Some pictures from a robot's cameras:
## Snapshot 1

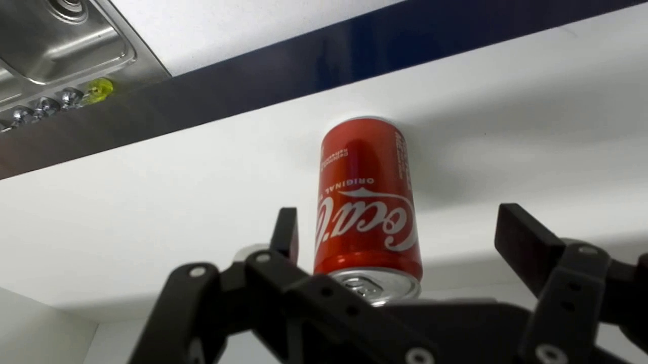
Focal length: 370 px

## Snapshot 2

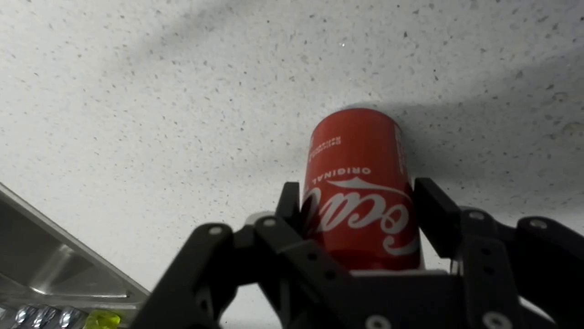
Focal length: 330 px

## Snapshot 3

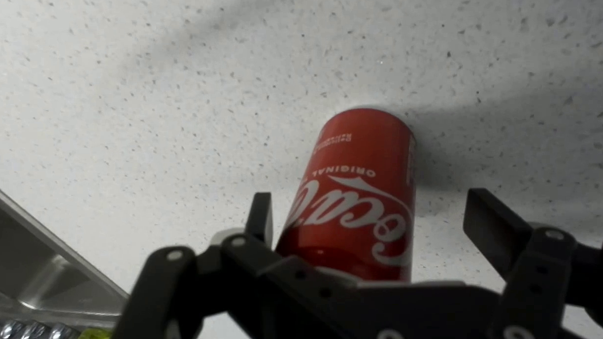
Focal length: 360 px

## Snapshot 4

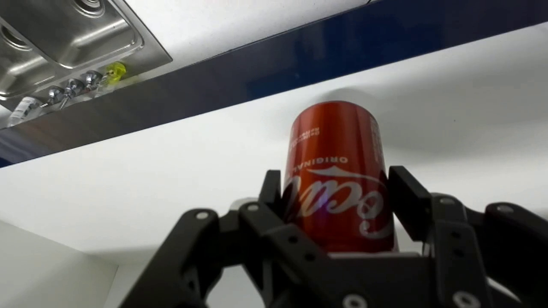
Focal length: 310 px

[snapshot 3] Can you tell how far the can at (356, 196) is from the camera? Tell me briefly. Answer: The can at (356, 196) is at a depth of 145 millimeters.
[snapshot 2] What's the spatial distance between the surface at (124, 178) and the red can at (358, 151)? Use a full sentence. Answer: The distance from the surface at (124, 178) to the red can at (358, 151) is 242 millimeters.
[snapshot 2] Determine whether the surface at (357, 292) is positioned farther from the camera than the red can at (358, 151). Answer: No
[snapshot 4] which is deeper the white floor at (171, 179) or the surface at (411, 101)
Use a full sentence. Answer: Of the white floor at (171, 179) and the surface at (411, 101), the one farther from the camera is the white floor at (171, 179).
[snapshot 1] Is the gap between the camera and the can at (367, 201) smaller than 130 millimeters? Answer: No
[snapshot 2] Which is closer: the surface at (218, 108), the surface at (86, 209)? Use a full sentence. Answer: Between the surface at (218, 108) and the surface at (86, 209), the one more in the foreground is the surface at (218, 108).
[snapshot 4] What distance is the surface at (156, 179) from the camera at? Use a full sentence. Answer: The camera is separated from the surface at (156, 179) by 323 millimeters.
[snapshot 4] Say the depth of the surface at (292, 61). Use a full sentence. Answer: From the lens, the surface at (292, 61) is about 231 millimeters away.
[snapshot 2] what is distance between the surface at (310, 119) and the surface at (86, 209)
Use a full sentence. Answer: In the real scene, the surface at (310, 119) and the surface at (86, 209) are separated by 304 millimeters, point to point.
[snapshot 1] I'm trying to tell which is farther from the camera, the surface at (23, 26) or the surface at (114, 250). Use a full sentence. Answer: Of the surface at (23, 26) and the surface at (114, 250), the one farther from the camera is the surface at (23, 26).
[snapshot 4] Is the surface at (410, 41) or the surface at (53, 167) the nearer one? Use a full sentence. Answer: Of the surface at (410, 41) and the surface at (53, 167), the one in front from the camera's view is the surface at (410, 41).
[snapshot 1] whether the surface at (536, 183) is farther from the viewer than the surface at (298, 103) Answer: Yes
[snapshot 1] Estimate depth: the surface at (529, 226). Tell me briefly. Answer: The surface at (529, 226) sits 137 millimeters from the camera.
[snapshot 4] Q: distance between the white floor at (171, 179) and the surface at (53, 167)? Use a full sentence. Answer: The distance separating the white floor at (171, 179) and the surface at (53, 167) is roughly 123 millimeters.
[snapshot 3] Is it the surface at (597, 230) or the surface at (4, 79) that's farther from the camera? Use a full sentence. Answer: Measured from the camera, the farther of the surface at (597, 230) and the surface at (4, 79) is the surface at (4, 79).
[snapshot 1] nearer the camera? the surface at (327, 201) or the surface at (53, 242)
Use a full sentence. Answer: Checking the surface at (327, 201) against the surface at (53, 242), the one with less depth is the surface at (327, 201).
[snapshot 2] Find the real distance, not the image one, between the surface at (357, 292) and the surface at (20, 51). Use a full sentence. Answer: The distance of the surface at (357, 292) from the surface at (20, 51) is about 277 millimeters.
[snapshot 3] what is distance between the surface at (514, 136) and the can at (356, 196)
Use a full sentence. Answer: The actual distance between the surface at (514, 136) and the can at (356, 196) is close to 98 millimeters.
